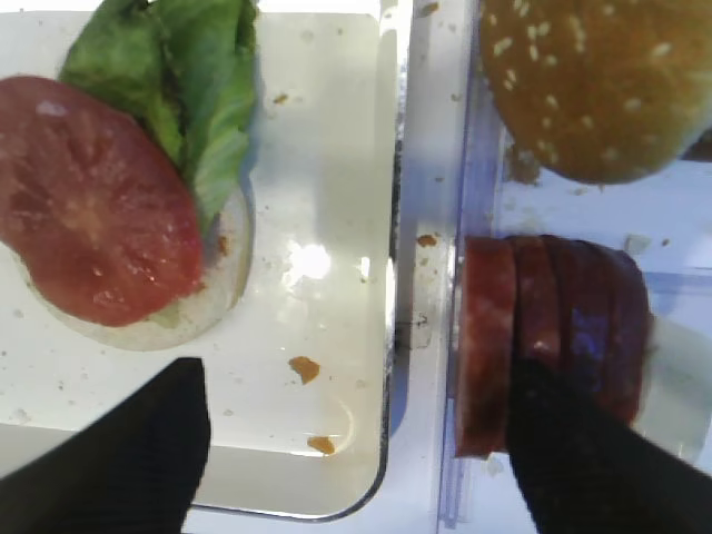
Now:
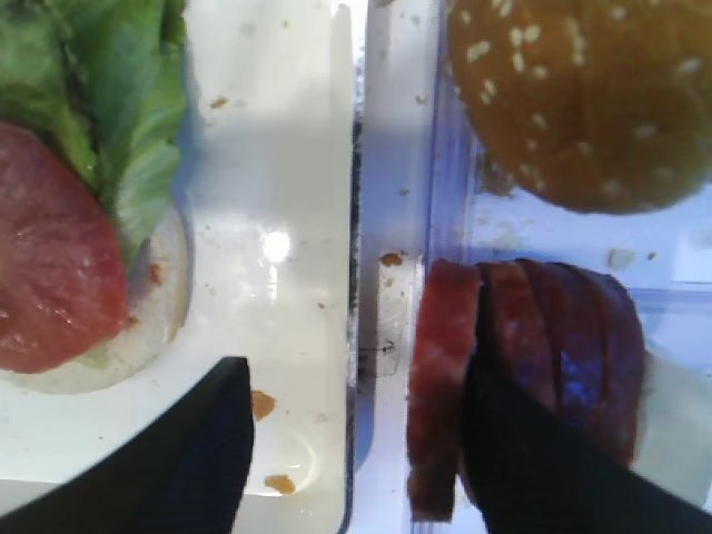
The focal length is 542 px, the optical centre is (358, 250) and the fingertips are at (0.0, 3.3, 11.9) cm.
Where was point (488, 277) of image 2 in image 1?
[514, 245]
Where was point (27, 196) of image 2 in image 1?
[125, 169]
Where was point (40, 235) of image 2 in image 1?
[134, 203]
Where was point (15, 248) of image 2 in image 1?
[112, 214]
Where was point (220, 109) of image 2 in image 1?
[281, 104]
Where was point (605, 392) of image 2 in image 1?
[611, 345]
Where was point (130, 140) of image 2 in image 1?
[208, 127]
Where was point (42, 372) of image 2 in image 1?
[126, 325]
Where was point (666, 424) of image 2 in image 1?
[669, 379]
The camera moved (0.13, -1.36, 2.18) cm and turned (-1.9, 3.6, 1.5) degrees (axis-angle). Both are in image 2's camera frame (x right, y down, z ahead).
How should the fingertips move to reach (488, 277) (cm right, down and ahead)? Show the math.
Match in image 1: (514, 245)
Lens distortion: small
With the camera's turn undone = (514, 245) rotated by (1.9, -3.6, -1.5) degrees = (477, 224)
Parallax in y = 224 - 277 = -53 px
Pixels from centre = 224 - 250 = -26 px
Depth = (focal length · move down - pixels from centre · move ahead) / parallax = (542 · (-1.36) - (-26) · 2.18) / (-53) = (-737.12 - (-56.68)) / (-53) = -680.44 / (-53) = 12.8 cm
Right of the camera = (x - centre x) · depth / focal length = (488 - 358) · 12.8 / 542 = 3.1 cm
Down from the camera = (y - centre y) · depth / focal length = (277 - 250) · 12.8 / 542 = 0.6 cm
From the fingertips = (right, down, depth) - fingertips = (3.1, 0.6, 12.8) - (0.0, 3.3, 11.9) = (3.1, -2.7, 0.9) cm
Would closing now pinch that exact spot? no
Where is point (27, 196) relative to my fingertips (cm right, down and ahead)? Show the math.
Match in image 1: (125, 169)
Lens distortion: small
With the camera's turn undone = (125, 169) rotated by (1.9, -3.6, -1.5) degrees = (80, 155)
Parallax in x = 80 - 27 = 53 px
Pixels from centre = 80 - 358 = -278 px
Depth = (focal length · move right - pixels from centre · move ahead) / parallax = (542 · 0.13 - (-278) · 2.18) / 53 = (70.46 - (-606.04)) / 53 = 676.5 / 53 = 12.8 cm
Right of the camera = (x - centre x) · depth / focal length = (27 - 358) · 12.8 / 542 = -7.8 cm
Down from the camera = (y - centre y) · depth / focal length = (196 - 250) · 12.8 / 542 = -1.3 cm
From the fingertips = (right, down, depth) - fingertips = (-7.8, -1.3, 12.8) - (0.0, 3.3, 11.9) = (-7.8, -4.6, 0.9) cm
Would closing now pinch that exact spot? no
